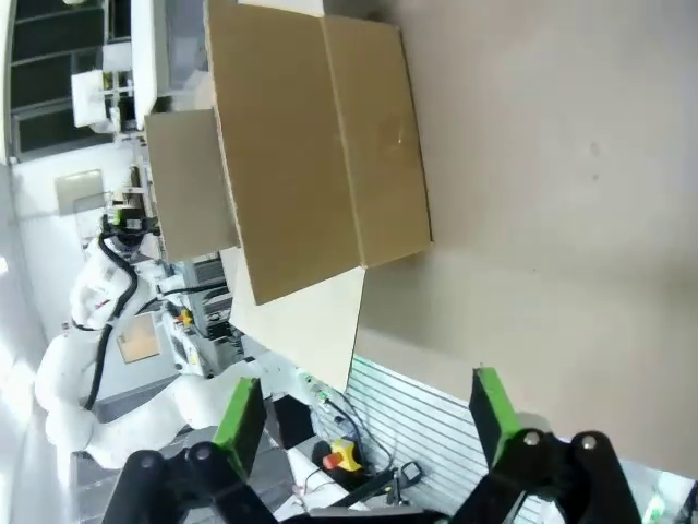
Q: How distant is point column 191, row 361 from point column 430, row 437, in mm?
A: Approx. 2082 mm
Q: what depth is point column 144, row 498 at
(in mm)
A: Approx. 76 mm
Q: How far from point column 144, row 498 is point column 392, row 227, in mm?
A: Approx. 342 mm
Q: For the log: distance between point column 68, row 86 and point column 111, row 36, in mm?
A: Approx. 1016 mm
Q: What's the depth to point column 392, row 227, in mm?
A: Approx. 391 mm
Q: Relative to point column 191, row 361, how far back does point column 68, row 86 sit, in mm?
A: Approx. 1883 mm
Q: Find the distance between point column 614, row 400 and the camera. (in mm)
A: Approx. 295 mm
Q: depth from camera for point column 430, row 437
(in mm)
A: Approx. 749 mm
